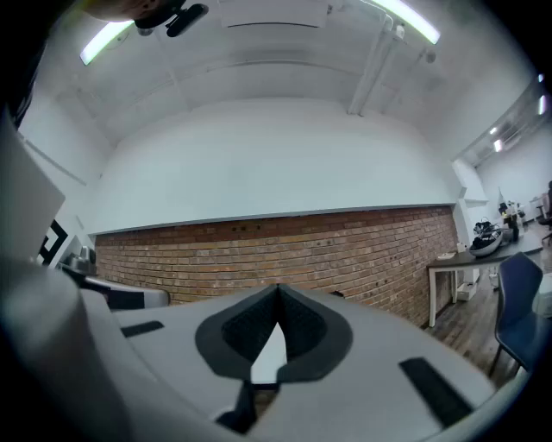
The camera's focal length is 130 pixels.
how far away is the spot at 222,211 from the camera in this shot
The depth of the spot at 222,211 is 35.0 inches.
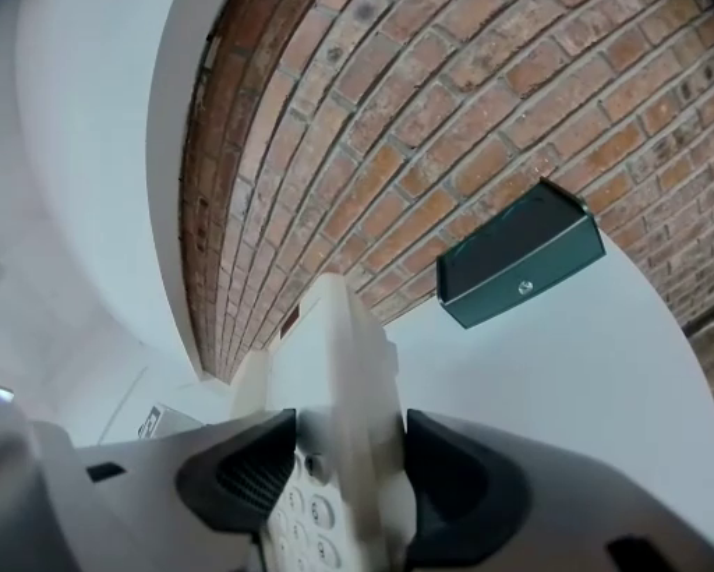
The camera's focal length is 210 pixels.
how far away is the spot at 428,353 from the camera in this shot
The depth of the spot at 428,353 is 15.2 inches.
